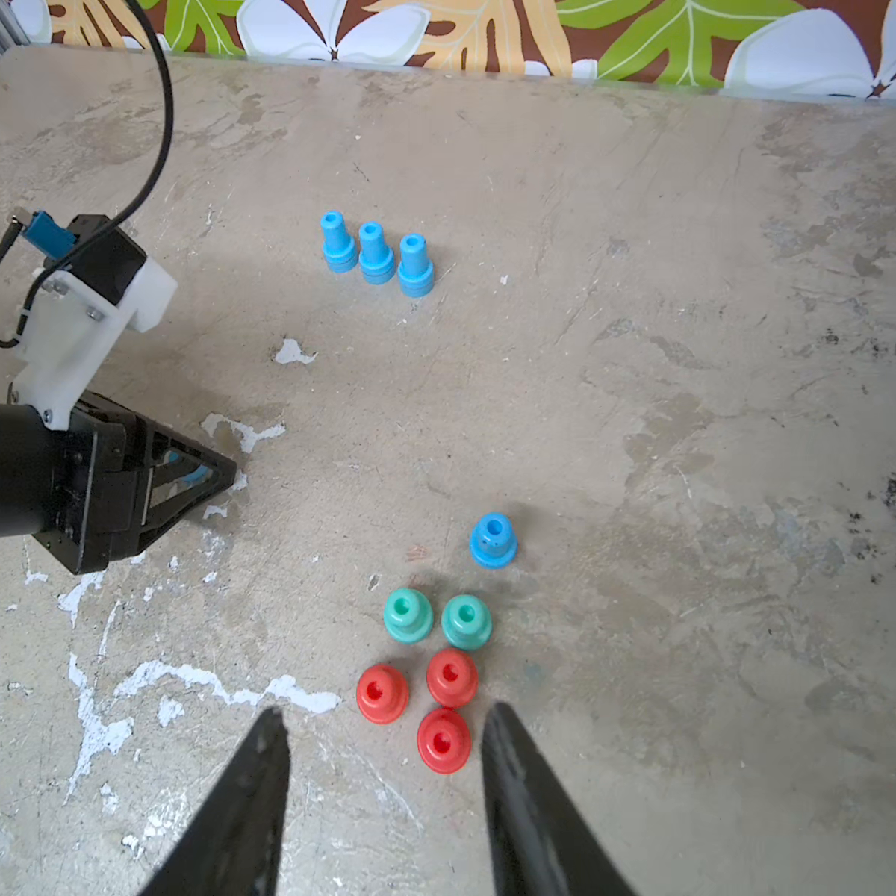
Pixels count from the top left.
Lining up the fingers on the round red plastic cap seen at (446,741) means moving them 0.028 m right and 0.126 m down.
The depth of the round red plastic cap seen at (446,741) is 0.229 m.
